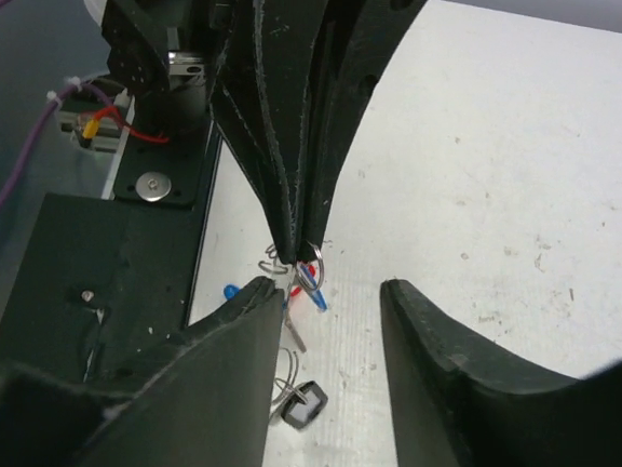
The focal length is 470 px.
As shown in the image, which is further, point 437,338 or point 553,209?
point 553,209

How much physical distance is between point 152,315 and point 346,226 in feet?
0.599

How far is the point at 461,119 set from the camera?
51.3cm

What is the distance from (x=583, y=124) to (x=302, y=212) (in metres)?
0.488

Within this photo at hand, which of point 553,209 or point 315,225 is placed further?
point 553,209

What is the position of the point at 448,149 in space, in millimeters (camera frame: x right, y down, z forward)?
(147, -89, 492)

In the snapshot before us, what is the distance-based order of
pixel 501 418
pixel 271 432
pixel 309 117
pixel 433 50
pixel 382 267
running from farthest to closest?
pixel 433 50 > pixel 382 267 > pixel 271 432 > pixel 309 117 > pixel 501 418

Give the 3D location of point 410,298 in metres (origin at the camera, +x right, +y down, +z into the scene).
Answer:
(0.026, 0.017, 0.119)

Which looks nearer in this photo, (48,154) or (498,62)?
(48,154)

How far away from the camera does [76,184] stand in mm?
426

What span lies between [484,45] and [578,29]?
0.158 m

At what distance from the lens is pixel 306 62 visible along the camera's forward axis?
0.495 feet

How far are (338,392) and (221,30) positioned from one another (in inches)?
11.28

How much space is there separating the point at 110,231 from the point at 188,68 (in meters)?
0.248

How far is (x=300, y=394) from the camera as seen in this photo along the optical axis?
366 mm

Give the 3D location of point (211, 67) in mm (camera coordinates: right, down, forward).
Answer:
(-41, -69, 196)

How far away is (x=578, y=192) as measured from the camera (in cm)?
48.7

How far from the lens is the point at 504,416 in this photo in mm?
45

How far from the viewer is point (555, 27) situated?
1.995 ft

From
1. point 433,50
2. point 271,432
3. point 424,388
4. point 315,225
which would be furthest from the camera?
point 433,50

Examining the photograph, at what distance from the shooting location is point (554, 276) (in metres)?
0.438

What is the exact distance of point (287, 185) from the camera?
17.8cm

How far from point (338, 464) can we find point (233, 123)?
0.877 ft
